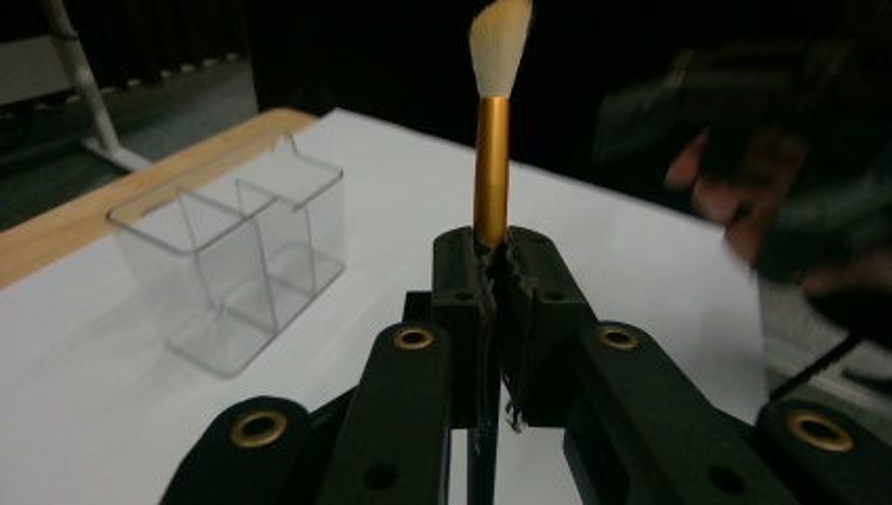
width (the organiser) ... 13.6 cm
